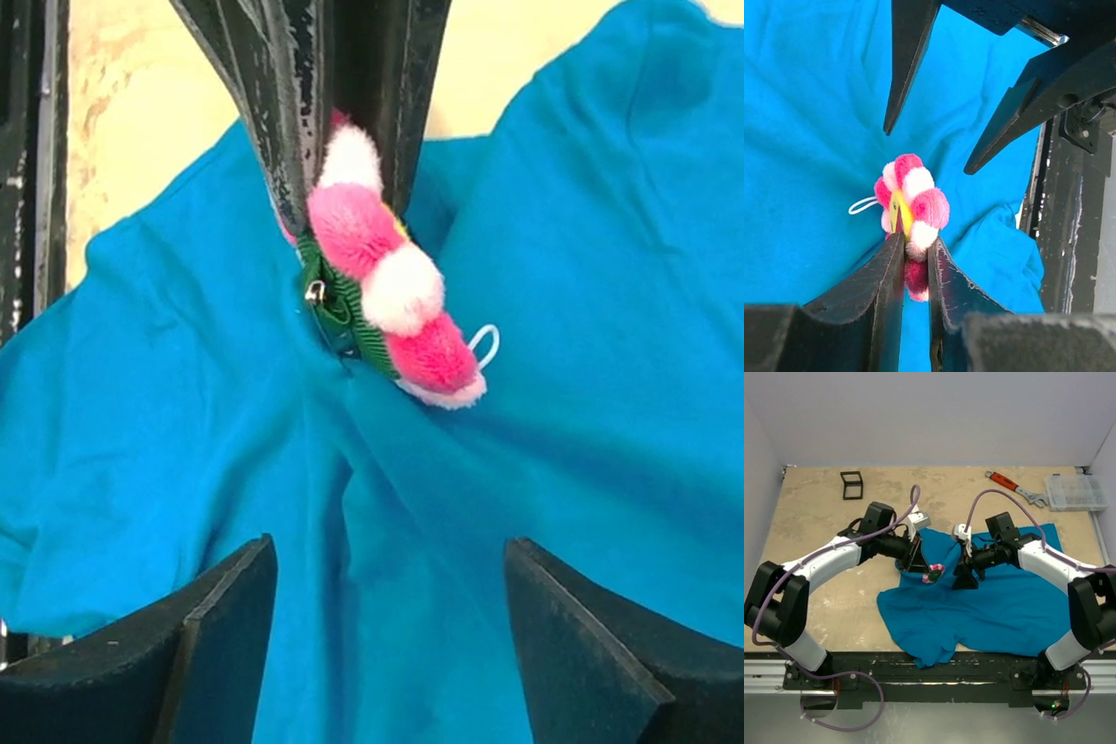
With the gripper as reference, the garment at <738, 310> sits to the right.
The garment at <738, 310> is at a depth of 22 centimetres.
